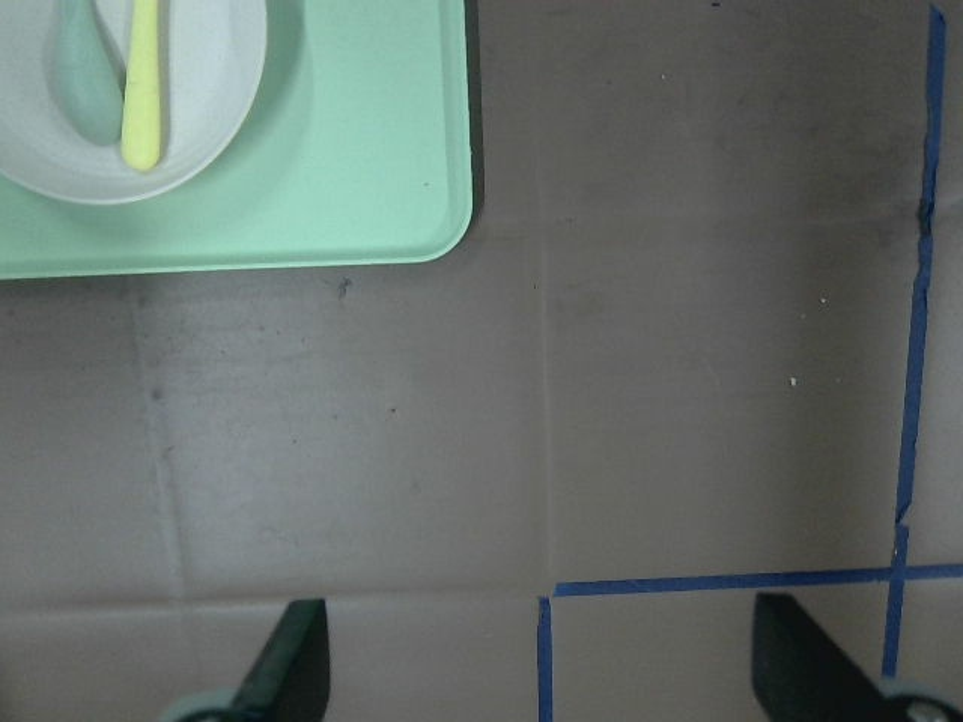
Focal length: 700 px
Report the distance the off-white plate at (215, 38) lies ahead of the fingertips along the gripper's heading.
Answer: 253mm
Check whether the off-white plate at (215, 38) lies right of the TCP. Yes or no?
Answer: no
